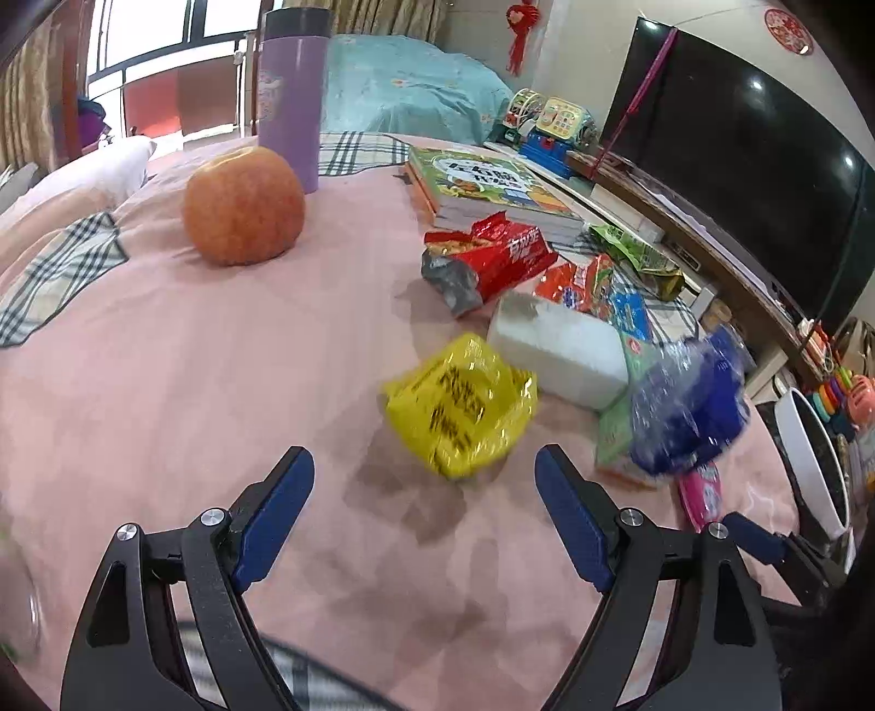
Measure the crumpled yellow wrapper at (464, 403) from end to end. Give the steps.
Physical span ~ 4.6 cm
Endpoints: (434, 355), (499, 459)
Span in the image = sqrt((499 - 434)**2 + (459 - 355)**2) = 123 px
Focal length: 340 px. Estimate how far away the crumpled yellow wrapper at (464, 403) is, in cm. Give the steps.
Depth = focal length * physical span / span in the image = 340 * 4.6 / 123 = 12.7 cm
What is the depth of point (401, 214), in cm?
28.3
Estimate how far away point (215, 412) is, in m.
0.134
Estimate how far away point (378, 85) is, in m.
1.159
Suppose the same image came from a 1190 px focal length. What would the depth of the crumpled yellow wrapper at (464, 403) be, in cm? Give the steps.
Depth = focal length * physical span / span in the image = 1190 * 4.6 / 123 = 44.5 cm
